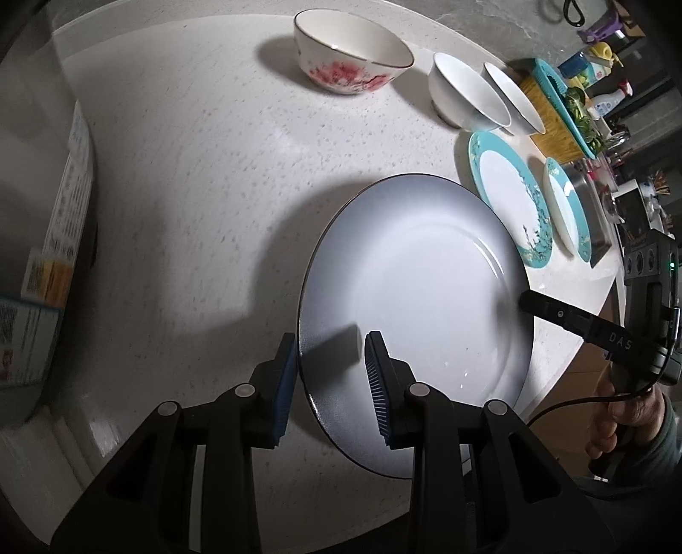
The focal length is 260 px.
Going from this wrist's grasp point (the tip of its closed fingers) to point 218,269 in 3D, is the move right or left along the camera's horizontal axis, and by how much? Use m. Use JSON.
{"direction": "left", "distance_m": 0.060}

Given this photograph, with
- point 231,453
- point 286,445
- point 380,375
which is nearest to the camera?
point 231,453

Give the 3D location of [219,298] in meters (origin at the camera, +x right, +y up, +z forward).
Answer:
(-0.059, -0.011, 0.127)

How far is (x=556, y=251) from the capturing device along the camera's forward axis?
28.1 cm

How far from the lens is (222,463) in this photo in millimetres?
46

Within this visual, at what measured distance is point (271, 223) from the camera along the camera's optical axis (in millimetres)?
144

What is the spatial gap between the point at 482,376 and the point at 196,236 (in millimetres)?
211

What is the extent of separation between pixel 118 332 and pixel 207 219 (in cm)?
8.0

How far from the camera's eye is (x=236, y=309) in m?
0.129

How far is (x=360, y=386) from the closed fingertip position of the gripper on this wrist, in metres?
0.027

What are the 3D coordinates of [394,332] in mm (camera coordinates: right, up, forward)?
(36, -34, 153)

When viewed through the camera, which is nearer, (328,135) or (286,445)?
(286,445)

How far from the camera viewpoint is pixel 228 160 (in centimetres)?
14.2

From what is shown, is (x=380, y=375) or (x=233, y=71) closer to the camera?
(x=380, y=375)

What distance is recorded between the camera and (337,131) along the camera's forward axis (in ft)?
0.573

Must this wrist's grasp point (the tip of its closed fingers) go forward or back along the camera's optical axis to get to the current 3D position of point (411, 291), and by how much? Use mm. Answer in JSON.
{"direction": "forward", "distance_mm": 31}

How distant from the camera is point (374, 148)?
0.183 m

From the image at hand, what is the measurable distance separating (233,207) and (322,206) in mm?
53

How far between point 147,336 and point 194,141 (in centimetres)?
12.0

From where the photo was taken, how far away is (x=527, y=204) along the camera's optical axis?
26.7 cm

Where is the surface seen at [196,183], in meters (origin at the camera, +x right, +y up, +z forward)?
(-0.080, 0.053, 0.132)

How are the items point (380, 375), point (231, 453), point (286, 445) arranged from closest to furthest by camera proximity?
1. point (231, 453)
2. point (380, 375)
3. point (286, 445)

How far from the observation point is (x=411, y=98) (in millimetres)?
219

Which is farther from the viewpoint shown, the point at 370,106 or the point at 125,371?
the point at 370,106

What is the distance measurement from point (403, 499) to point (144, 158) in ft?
0.957

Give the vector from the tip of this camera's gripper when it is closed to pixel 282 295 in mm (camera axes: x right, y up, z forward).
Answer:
(-28, 24, 9)

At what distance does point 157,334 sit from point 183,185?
0.084 m
